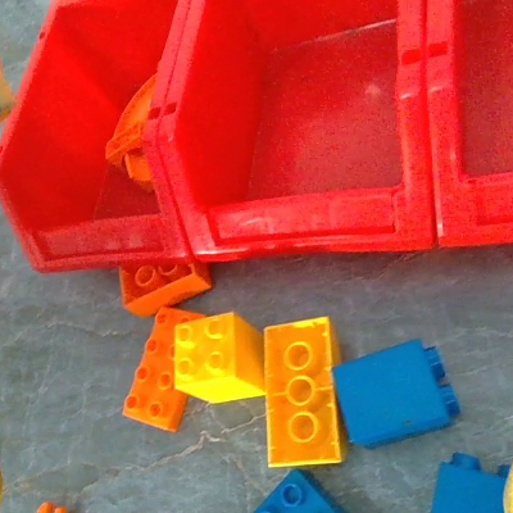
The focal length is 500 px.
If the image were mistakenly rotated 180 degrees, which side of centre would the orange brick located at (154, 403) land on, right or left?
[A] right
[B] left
A
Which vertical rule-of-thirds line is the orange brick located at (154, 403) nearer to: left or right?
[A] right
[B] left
B
